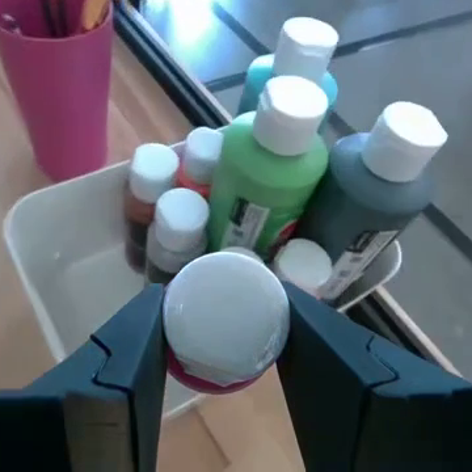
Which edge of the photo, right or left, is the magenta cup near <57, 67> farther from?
right

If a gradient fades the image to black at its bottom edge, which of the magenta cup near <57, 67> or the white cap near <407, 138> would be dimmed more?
the white cap

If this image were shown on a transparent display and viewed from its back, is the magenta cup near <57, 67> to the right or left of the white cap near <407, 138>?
right

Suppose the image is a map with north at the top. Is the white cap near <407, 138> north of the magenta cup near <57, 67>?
no

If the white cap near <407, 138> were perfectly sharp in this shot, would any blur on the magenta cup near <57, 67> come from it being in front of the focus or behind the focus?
behind the focus

